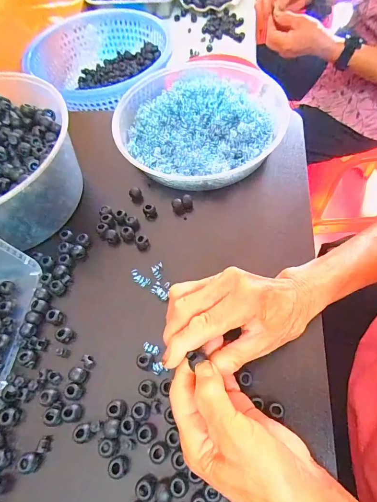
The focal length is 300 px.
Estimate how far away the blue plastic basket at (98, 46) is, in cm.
59.6
